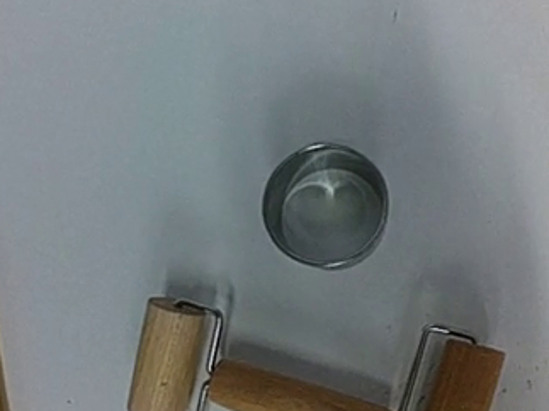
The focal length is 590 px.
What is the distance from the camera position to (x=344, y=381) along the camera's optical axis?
0.940 feet

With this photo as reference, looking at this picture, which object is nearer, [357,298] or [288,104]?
[357,298]

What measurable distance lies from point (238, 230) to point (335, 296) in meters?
0.064

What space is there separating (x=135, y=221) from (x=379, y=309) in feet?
0.477

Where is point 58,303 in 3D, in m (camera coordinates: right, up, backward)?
(-0.127, -0.058, -0.328)

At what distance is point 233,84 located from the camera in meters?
0.338

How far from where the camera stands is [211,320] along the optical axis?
286 mm

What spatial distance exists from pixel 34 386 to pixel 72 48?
21.9 cm

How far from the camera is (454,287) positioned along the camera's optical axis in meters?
0.286

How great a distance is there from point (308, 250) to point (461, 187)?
3.42 inches

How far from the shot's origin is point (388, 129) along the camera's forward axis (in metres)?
0.313

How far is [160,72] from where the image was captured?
1.150 ft

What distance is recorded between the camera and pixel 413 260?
0.964 feet

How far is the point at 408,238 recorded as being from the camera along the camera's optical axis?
297mm

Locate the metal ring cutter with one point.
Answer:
(325, 206)

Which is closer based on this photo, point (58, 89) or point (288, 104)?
point (288, 104)

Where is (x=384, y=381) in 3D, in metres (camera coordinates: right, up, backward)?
(0.055, -0.089, -0.282)

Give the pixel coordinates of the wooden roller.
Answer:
[313,406]

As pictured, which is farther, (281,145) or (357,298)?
(281,145)
